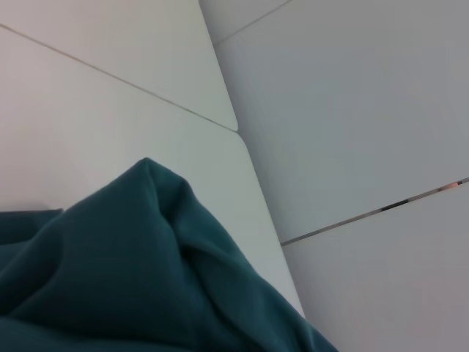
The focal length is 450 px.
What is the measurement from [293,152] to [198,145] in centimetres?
22.0

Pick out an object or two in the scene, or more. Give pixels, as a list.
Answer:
- smooth peaked ridge (147, 257)

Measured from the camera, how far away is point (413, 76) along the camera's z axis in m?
0.68

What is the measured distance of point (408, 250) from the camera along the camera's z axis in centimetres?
66.9

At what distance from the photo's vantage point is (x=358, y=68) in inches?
27.99

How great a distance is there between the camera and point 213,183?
588 millimetres

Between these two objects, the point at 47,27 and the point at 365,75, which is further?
the point at 365,75

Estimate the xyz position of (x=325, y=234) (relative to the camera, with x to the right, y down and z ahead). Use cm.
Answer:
(15.5, 8.9, 72.4)

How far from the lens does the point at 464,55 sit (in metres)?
0.65

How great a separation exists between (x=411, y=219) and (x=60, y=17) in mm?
538

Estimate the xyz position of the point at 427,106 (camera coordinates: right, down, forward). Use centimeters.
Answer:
(29.1, -10.8, 66.4)

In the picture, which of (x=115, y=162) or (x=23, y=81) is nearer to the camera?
(x=23, y=81)

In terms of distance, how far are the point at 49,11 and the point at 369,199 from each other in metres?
0.51

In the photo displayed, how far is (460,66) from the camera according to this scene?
0.65m

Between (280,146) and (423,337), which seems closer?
(423,337)

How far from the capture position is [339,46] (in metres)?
0.73

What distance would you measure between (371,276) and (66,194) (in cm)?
50.8

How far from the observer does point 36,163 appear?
1.074 ft
